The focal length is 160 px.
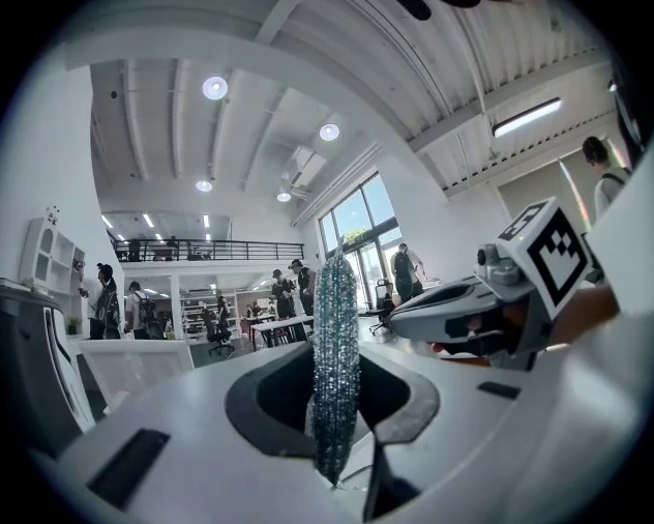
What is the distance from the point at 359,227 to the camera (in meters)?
4.849

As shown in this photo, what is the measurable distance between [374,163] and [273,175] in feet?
11.162

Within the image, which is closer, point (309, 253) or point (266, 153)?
point (266, 153)

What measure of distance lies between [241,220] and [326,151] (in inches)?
149.63

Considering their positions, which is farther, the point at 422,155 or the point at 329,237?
the point at 329,237

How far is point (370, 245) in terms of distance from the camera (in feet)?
15.098

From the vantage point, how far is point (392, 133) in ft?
3.958

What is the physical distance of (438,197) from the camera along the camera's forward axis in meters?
2.558

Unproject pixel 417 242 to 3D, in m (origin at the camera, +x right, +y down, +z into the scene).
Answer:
(2.097, -0.445, 3.290)

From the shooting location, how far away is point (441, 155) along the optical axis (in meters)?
1.799

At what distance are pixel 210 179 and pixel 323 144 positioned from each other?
3.931m

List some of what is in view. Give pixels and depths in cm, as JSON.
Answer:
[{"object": "scrubber", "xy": [335, 349], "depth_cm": 6.8}]

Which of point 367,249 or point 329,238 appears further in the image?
point 329,238

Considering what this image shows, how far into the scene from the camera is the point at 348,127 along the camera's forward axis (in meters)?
3.359

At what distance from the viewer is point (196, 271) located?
4057 millimetres

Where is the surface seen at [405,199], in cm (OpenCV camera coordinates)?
(189.2, -152.4, 338.7)

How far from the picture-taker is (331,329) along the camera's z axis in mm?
70

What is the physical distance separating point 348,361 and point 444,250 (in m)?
3.734
